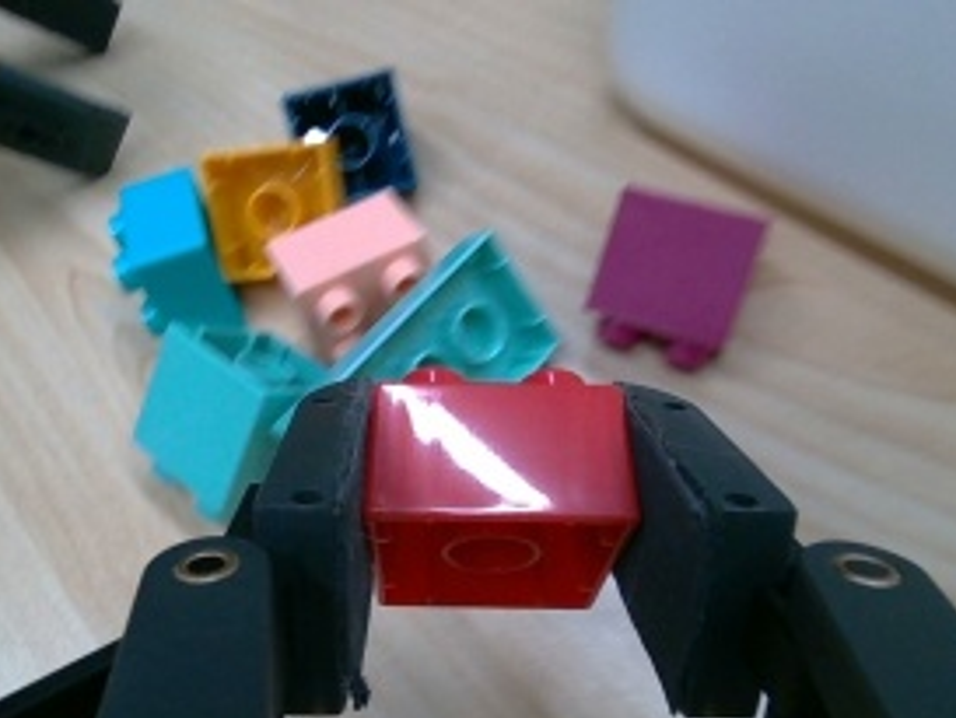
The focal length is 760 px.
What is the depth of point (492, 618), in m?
0.148
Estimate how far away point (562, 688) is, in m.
0.139
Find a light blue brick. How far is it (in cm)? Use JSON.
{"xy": [162, 236], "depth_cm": 17.7}
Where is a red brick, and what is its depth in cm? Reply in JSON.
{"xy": [502, 492], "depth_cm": 9.4}
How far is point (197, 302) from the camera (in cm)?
18.6
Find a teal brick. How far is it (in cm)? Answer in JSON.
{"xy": [218, 411], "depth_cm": 15.2}
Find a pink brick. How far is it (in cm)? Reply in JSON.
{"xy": [348, 257], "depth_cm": 16.5}
